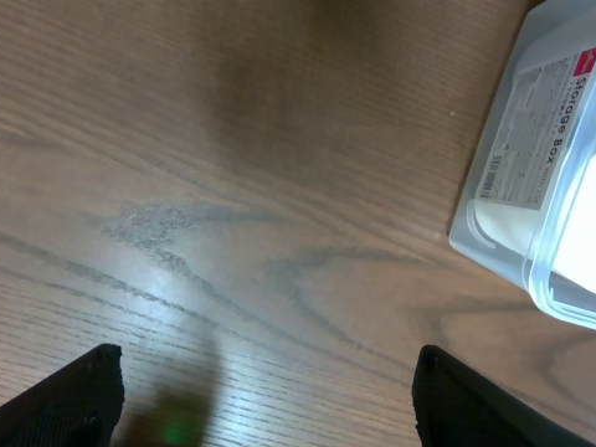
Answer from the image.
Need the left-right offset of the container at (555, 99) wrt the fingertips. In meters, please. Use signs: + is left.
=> -0.139
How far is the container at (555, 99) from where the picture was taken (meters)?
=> 0.192
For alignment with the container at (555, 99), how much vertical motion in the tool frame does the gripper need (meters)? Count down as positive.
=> -0.042
